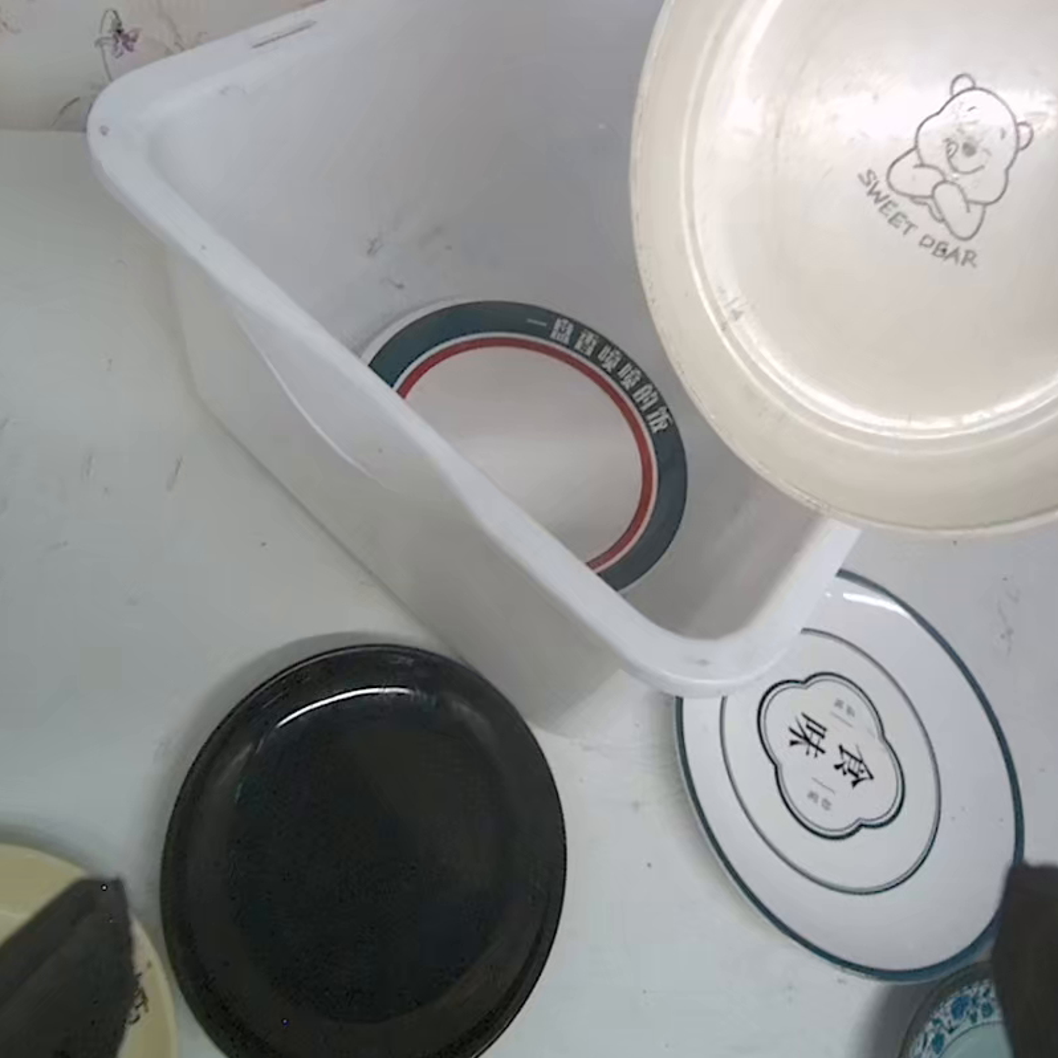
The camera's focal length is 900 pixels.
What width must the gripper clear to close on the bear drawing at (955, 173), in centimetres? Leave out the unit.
3
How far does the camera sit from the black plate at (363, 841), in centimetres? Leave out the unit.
35
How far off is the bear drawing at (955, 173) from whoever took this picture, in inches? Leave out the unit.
11
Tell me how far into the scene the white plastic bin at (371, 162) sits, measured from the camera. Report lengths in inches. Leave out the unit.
19
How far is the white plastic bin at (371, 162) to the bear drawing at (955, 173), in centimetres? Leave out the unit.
31
